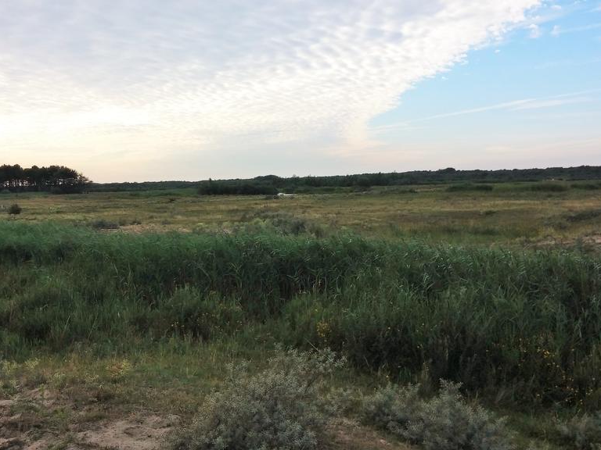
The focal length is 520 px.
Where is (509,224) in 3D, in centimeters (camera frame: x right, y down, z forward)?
(1015, -2, 2577)

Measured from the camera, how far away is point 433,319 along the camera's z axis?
6171 millimetres

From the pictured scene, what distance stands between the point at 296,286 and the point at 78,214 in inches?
1117

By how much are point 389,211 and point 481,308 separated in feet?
99.1

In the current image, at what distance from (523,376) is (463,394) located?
672 millimetres

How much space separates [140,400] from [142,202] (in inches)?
2054

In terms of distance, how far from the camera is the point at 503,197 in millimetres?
52724

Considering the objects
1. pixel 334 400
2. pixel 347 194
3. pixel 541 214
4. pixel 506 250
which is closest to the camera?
pixel 334 400

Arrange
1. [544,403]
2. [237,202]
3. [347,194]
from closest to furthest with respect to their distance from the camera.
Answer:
1. [544,403]
2. [237,202]
3. [347,194]

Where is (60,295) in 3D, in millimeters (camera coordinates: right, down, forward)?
(-4068, 1202, 8544)

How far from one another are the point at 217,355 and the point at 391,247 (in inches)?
173

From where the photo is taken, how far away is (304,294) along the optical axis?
8.15 metres

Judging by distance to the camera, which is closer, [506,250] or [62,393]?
[62,393]

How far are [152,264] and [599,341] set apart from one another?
7188mm

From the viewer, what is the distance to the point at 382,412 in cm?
424

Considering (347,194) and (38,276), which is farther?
(347,194)

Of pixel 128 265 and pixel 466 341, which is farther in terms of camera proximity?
pixel 128 265

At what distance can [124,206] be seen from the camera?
4605 cm

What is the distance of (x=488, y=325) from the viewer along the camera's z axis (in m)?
5.97

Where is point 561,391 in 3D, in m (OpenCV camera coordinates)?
(2.56, 1.64, 5.21)

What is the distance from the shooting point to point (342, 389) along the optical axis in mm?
4789

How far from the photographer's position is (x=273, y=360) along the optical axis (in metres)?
4.75

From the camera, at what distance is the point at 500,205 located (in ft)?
126
